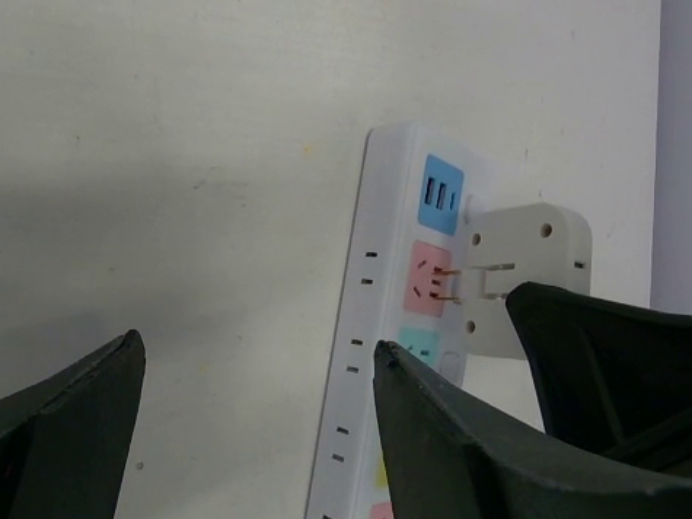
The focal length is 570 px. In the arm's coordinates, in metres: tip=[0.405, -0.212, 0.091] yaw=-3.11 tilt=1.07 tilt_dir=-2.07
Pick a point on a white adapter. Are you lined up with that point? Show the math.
White adapter: pixel (538, 242)
Where the gripper would land if lowered vertically: (122, 327)
Error right in the image ≈ 0.135 m
Error up in the image ≈ 0.033 m
Image right, in the arm's axes = (cos(yaw), sin(yaw)) = (cos(-3.11), sin(-3.11)) = (-1.000, -0.032)
Image up, in the arm's axes = (-sin(yaw), cos(yaw)) = (0.032, -1.000)
Move = error right × image right + error up × image up = 0.135 × (-1.000, -0.032) + 0.033 × (0.032, -1.000) = (-0.134, -0.037) m
Goal = tip + move = (0.405, -0.212) + (-0.134, -0.037) = (0.271, -0.249) m
Length of the move = √((-0.134)² + (-0.037)²) = 0.139 m
Lined up (within 0.02 m)? 0.139 ≥ 0.02, so no
